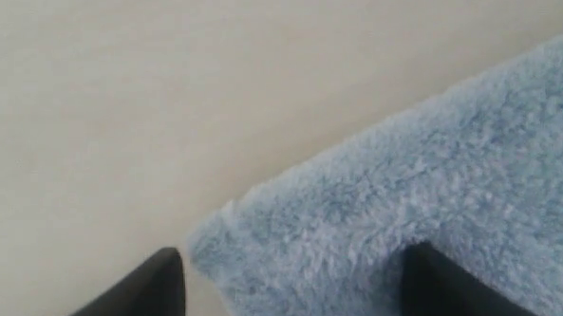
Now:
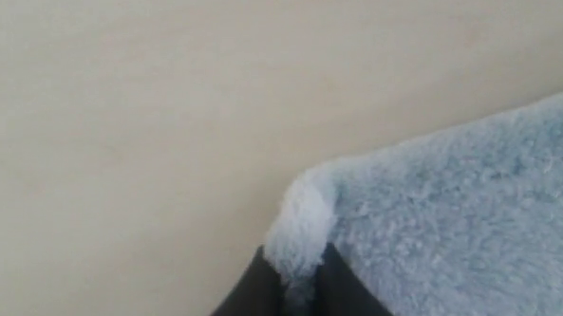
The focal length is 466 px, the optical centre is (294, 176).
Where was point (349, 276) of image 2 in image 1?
on the gripper
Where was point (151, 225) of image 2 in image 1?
[136, 186]
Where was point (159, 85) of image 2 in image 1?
[127, 39]
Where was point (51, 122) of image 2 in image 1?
[34, 90]
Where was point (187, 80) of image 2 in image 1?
[153, 29]
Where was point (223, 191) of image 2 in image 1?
[201, 143]
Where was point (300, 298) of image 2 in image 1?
moved
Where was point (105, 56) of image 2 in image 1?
[75, 15]
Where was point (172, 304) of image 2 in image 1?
hidden
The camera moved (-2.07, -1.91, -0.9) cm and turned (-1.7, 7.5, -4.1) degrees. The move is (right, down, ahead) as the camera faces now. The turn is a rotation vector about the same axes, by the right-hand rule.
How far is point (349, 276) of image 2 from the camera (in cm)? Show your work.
Same point in image 1: it moves with the camera, so can't triangulate
Estimated depth ~ 9.7 cm
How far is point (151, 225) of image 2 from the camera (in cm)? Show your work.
Same point in image 1: (136, 186)
Lens distortion: small
With the camera's turn undone = (136, 186) rotated by (1.7, -7.5, 4.1) degrees = (65, 158)
Shift in x = 65 - 151 = -86 px
Pixels from centre = 65 - 294 = -229 px
Depth = (focal length * move right - pixels from centre * move ahead) / shift = (466 * (-2.07) - (-229) * (-0.9)) / (-86) = (-964.62 - 206.1) / (-86) = -1170.72 / (-86) = 13.6 cm
